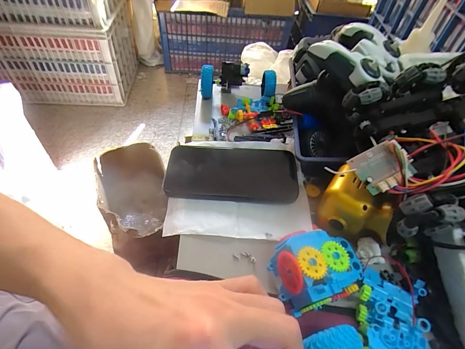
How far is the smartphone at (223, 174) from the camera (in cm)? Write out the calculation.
Edge pixels: (165, 172), (298, 178)
True size parallel to the image plane: about 16.3 cm
Apparent size = sqrt((298 - 165)^2 + (178 - 172)^2) = 133 px
Focal length: about 270 px
Distance from the camera = focal length * true size / apparent size = 270 * 16.3 / 133 = 33.1 cm
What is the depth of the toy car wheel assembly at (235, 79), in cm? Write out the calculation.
Edge pixels: (201, 81), (276, 79)
True size parallel to the image plane: about 12.1 cm
Apparent size = sqrt((276 - 201)^2 + (81 - 79)^2) = 75 px
Distance from the camera = focal length * true size / apparent size = 270 * 12.1 / 75 = 43.6 cm
